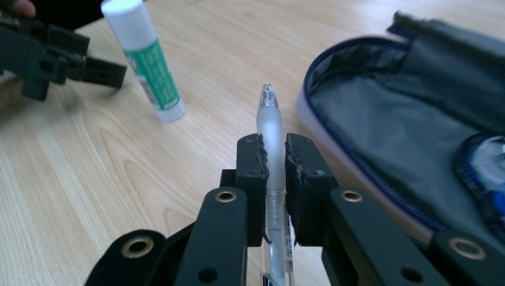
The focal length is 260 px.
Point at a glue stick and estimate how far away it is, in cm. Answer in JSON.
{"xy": [125, 13], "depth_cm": 15.3}
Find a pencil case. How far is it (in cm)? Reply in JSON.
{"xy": [401, 93], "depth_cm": 20.7}
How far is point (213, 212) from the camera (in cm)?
6.5
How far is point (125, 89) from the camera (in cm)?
26.1
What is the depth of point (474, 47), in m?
0.17
